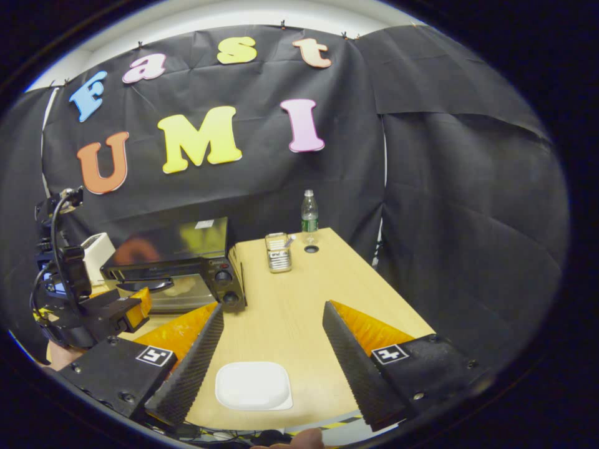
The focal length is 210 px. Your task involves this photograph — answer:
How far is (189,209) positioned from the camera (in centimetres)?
76.1

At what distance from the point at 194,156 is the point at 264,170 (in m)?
0.311

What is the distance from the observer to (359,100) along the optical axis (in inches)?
32.81

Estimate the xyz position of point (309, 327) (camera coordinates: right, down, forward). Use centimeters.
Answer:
(3.0, 25.8, 38.7)

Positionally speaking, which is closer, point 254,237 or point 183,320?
point 183,320

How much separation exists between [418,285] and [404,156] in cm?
74.6

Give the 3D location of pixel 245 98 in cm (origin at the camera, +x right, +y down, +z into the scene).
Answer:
(-21.1, -63.6, 69.1)

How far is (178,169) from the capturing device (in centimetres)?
70.2

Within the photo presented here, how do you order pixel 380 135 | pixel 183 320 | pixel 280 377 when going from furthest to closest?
pixel 380 135 → pixel 280 377 → pixel 183 320

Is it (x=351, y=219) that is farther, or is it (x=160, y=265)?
(x=351, y=219)

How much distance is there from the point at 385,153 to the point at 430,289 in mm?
841

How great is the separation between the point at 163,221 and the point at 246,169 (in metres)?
0.455

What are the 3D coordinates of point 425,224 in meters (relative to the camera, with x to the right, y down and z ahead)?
(0.612, -0.002, 0.816)

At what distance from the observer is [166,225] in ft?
2.437

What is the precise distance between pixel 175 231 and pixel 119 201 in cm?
47.9

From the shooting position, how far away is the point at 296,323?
39.9cm

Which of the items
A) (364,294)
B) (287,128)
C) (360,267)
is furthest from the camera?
(287,128)

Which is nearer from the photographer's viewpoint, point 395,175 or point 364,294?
point 364,294

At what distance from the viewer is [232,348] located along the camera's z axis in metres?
0.323

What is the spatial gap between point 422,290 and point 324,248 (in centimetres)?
66.3

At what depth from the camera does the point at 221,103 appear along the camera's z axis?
665 millimetres

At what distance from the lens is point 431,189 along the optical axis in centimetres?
74.7

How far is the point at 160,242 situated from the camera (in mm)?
411
